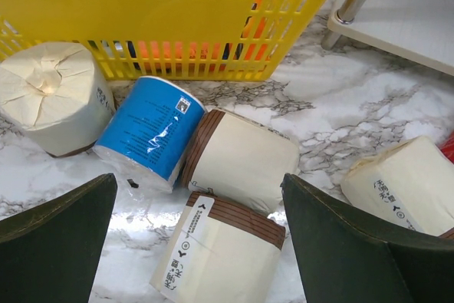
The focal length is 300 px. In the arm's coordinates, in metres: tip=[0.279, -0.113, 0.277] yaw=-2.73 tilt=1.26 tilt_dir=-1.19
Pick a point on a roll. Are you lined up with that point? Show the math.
Roll: at (216, 268)
Spot straight below the gripper: (192, 225)
Gap right in the image ≈ 0.024 m
Gap up in the image ≈ -0.040 m
Image right, in the arm's axes = (cos(yaw), sin(yaw)) = (cos(-2.73), sin(-2.73)) = (-0.916, -0.400)
Image up, in the arm's axes = (-sin(yaw), cos(yaw)) = (0.400, -0.916)
Move = gap right × image right + gap up × image up = 0.024 × (-0.916, -0.400) + (-0.040) × (0.400, -0.916) = (-0.038, 0.027) m
Target = tip + move = (0.279, -0.113) + (-0.038, 0.027) = (0.241, -0.086) m
Length of the move = √((-0.038)² + 0.027²) = 0.047 m
Lined up (within 0.02 m)? 0.047 ≥ 0.02, so no
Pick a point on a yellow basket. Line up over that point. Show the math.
Yellow basket: at (170, 18)
Spot straight below the gripper: (192, 225)
Gap right in the image ≈ -0.027 m
Gap up in the image ≈ 0.205 m
Image right, in the arm's axes = (cos(yaw), sin(yaw)) = (cos(-2.73), sin(-2.73)) = (-0.916, -0.400)
Image up, in the arm's axes = (-sin(yaw), cos(yaw)) = (0.400, -0.916)
Move = gap right × image right + gap up × image up = -0.027 × (-0.916, -0.400) + 0.205 × (0.400, -0.916) = (0.107, -0.177) m
Target = tip + move = (0.279, -0.113) + (0.107, -0.177) = (0.386, -0.290) m
Length of the move = √(0.107² + (-0.177)²) = 0.207 m
Lined up before the move (within 0.02 m)? 0.207 ≥ 0.02, so no
